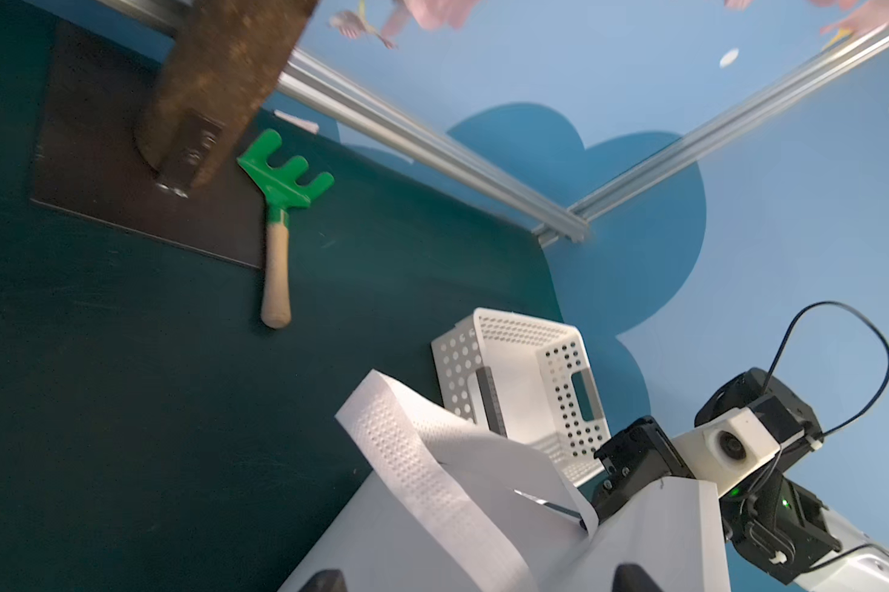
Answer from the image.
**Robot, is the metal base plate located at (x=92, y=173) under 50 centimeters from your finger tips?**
yes

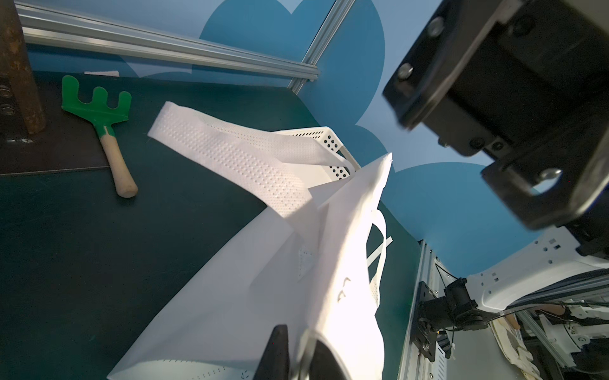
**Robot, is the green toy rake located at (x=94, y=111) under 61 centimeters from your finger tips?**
yes

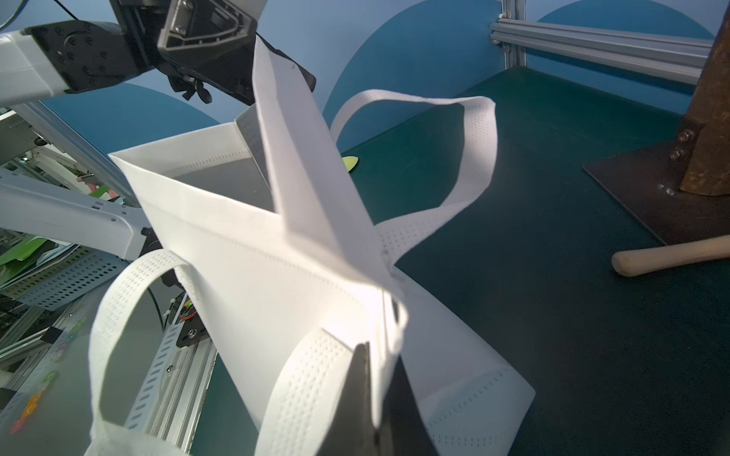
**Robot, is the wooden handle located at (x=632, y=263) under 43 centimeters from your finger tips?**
yes

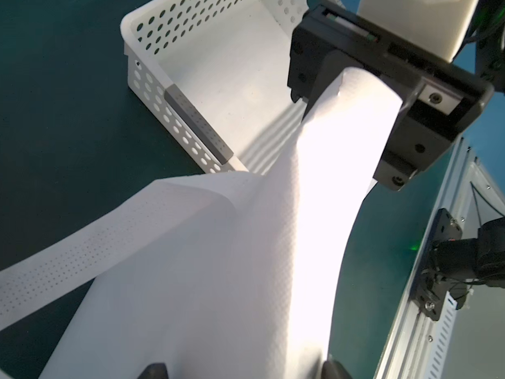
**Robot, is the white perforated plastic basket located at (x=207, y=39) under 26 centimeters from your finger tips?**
no

